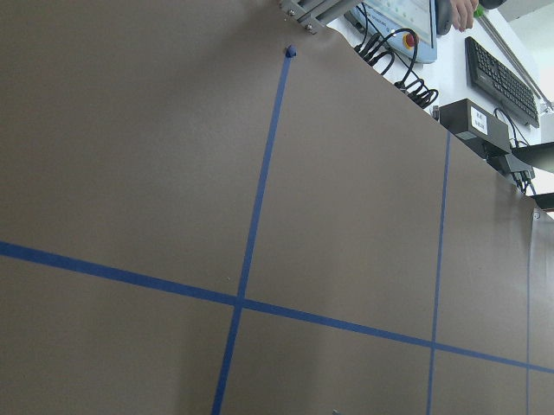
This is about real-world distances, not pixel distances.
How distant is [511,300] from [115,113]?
871 mm

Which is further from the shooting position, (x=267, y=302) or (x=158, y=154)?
(x=267, y=302)

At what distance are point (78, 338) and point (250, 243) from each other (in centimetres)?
19.1

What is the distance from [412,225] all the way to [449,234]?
0.121m

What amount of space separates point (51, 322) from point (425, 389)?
1.807 ft

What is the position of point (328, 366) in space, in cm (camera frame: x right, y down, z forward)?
(6.4, 19.5, 50.3)

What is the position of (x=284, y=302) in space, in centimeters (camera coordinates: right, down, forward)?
(0.8, 10.8, 46.9)

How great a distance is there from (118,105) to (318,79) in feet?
0.929

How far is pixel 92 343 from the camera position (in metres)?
0.334

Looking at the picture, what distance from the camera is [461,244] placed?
75.7 centimetres

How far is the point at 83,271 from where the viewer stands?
0.337 metres

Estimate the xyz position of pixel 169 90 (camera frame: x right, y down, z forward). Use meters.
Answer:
(-0.109, -0.121, 0.407)

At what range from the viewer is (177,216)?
396 millimetres

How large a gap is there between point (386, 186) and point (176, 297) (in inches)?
14.85

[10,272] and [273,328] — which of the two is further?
[273,328]

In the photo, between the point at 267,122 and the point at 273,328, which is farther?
the point at 267,122

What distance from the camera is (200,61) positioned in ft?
1.425

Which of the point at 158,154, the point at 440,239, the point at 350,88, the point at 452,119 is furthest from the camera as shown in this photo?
the point at 452,119

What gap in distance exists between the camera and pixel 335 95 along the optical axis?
0.572 m

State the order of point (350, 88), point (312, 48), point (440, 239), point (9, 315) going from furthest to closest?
point (440, 239) → point (350, 88) → point (312, 48) → point (9, 315)

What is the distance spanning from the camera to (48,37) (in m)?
0.340

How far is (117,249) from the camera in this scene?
356mm

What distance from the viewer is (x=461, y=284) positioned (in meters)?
0.739
